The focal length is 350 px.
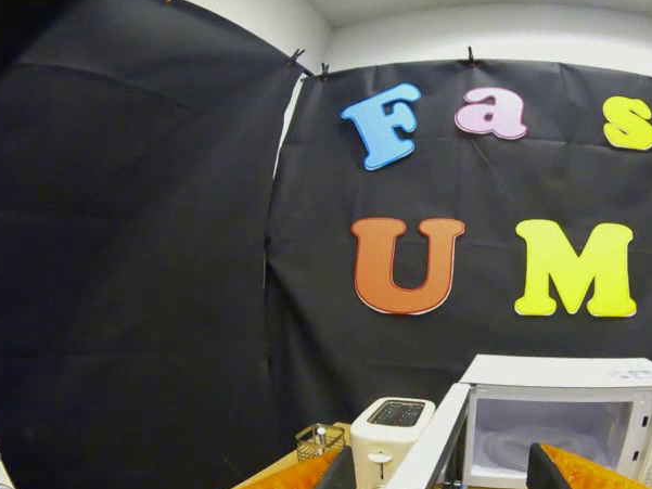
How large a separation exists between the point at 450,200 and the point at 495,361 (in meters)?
0.52

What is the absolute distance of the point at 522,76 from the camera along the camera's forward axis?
3.004 feet

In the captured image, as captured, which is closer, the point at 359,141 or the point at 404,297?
the point at 404,297

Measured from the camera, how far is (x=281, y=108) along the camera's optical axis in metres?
1.12

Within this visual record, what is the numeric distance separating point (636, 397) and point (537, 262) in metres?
0.52

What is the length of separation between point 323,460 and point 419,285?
31.34 inches

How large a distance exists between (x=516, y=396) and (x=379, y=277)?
559 millimetres

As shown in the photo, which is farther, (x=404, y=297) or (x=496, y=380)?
(x=404, y=297)

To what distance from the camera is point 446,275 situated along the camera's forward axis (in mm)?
855

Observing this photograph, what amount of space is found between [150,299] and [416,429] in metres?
0.68

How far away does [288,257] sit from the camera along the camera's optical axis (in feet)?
3.35

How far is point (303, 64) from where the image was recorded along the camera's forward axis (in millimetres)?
1219

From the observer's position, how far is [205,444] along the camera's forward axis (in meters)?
0.75

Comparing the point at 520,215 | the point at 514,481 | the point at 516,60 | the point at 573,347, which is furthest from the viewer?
the point at 516,60

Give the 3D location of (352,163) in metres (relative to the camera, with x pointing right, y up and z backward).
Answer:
(0.066, 0.283, -1.049)

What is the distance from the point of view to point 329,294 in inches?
37.48

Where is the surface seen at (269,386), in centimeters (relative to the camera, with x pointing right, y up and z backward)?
(-19.2, -45.3, -94.2)

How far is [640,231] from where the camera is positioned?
0.65 meters

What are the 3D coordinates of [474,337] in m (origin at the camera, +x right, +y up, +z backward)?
(0.369, -0.266, -0.783)

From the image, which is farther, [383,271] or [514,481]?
[383,271]

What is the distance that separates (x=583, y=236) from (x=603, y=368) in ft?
1.48

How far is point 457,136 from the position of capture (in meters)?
0.95

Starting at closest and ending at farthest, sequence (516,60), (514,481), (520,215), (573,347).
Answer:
1. (514,481)
2. (573,347)
3. (520,215)
4. (516,60)
